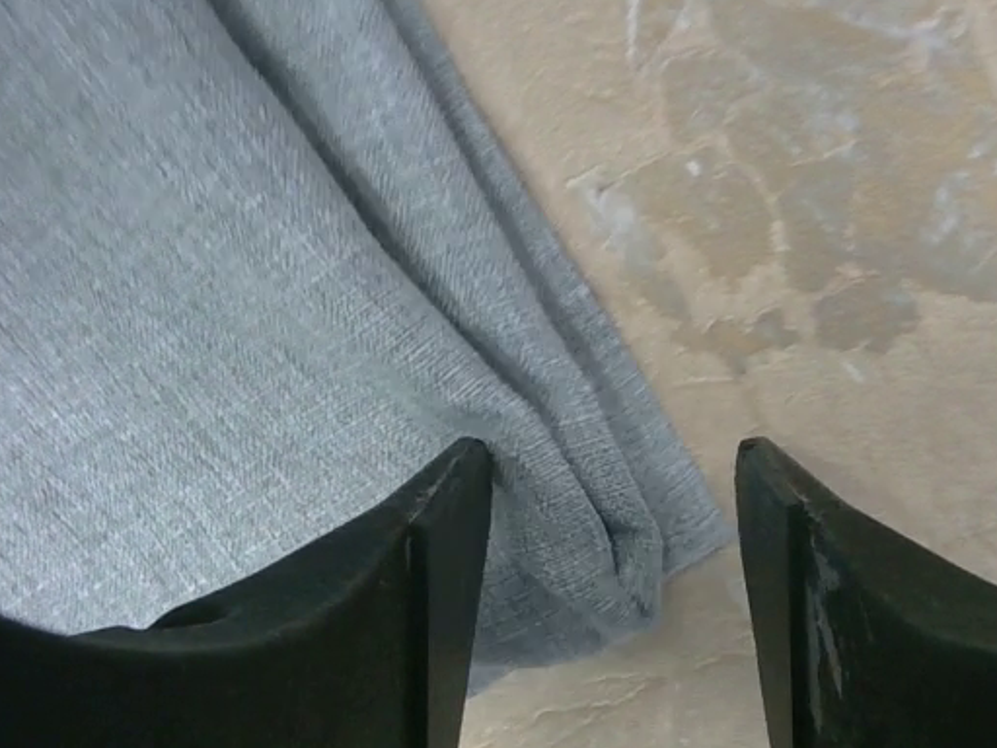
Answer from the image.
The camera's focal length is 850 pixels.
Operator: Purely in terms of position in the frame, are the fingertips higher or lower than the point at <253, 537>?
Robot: higher
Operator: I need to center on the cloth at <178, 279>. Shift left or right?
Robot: left
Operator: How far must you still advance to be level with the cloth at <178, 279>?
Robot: 3.0 cm
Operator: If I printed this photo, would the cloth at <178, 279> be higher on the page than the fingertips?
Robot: yes
